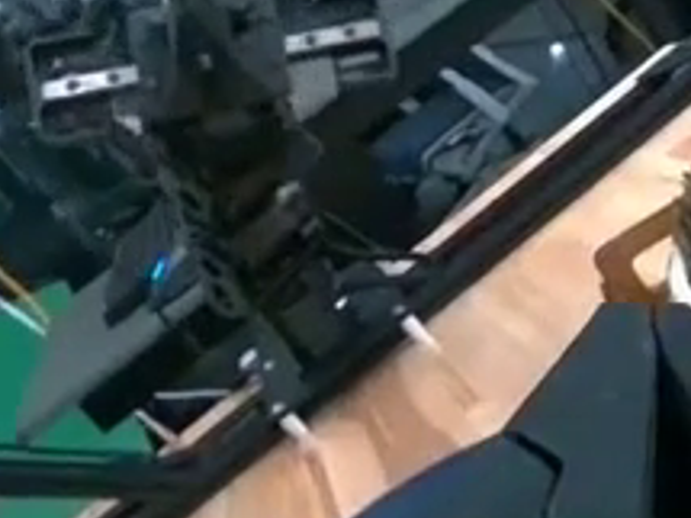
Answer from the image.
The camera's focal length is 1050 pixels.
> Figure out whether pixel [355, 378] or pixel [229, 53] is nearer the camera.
Pixel [229, 53]
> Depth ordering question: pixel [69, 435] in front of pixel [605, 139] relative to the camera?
No
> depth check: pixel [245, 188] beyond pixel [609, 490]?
Yes
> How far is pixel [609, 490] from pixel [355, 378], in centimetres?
68.3 centimeters
